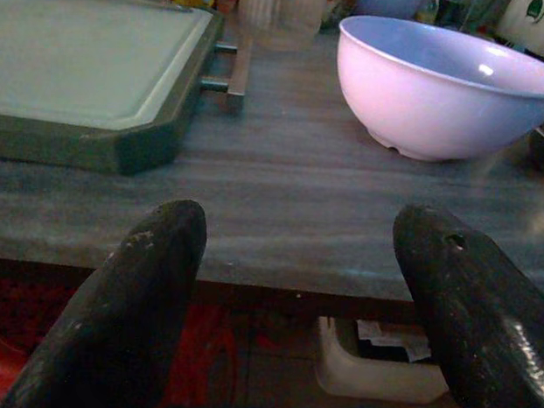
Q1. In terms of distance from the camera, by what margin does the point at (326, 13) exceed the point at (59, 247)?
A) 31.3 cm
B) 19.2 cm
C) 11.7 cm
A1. A

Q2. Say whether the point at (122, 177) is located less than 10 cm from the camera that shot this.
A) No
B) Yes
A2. A

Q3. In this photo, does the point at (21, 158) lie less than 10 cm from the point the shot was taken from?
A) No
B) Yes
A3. A

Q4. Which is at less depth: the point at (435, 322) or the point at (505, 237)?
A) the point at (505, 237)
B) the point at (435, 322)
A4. B

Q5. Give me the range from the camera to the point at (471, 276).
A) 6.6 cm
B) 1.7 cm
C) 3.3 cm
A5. A

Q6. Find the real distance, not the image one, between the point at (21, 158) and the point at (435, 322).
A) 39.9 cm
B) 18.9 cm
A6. B

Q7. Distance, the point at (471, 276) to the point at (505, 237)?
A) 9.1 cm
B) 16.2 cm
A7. B

